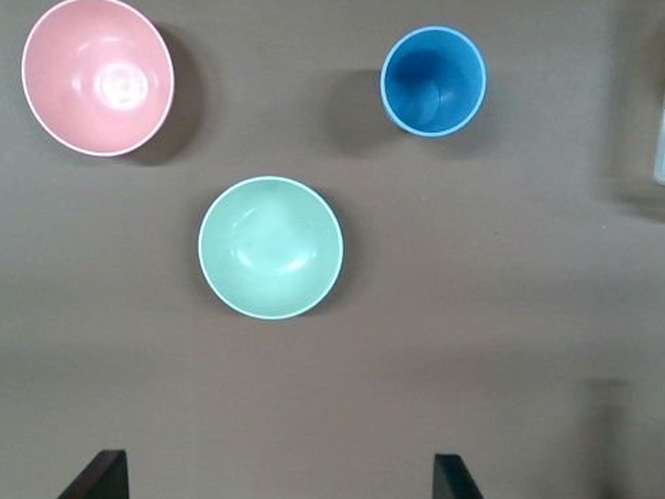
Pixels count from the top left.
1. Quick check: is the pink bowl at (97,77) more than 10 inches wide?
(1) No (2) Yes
1
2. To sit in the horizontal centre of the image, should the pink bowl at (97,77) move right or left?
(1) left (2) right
2
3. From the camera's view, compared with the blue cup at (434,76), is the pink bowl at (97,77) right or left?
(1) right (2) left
2
